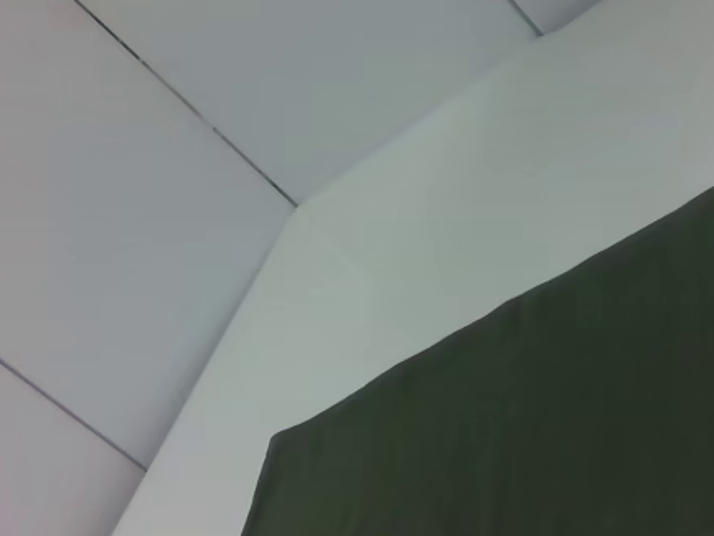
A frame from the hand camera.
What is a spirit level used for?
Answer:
Checking if a surface is level
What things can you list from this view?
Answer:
Dark green cloth-like item, pale panels, thin dark seams
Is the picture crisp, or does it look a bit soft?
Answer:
It looks a bit soft, with little fine detail visible.
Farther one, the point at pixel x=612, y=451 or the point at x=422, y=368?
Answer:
the point at x=422, y=368
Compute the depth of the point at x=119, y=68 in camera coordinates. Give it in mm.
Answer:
about 1093 millimeters
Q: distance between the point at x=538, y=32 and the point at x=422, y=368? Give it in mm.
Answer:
about 426 millimeters
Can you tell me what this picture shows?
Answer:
A dark green, cloth-like thing in front of plain pale surfaces, some divided by thin dark lines.
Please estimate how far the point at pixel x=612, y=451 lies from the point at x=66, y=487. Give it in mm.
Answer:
about 612 millimeters
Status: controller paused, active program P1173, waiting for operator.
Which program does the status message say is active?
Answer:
P1173
